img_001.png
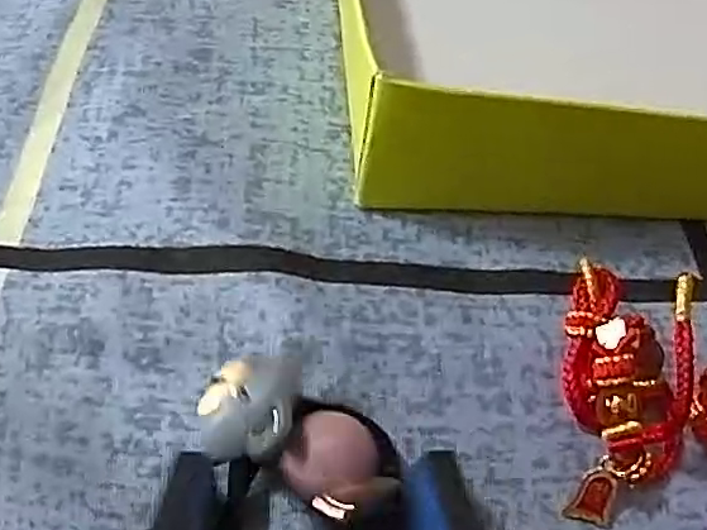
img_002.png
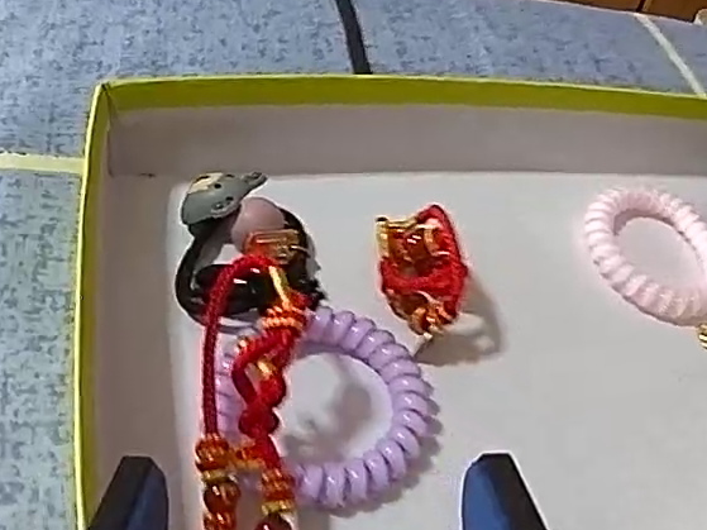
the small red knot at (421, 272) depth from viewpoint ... 7.8 inches.
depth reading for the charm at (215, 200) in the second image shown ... 8.1 inches.
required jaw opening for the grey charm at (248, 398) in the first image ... 0.6 inches.
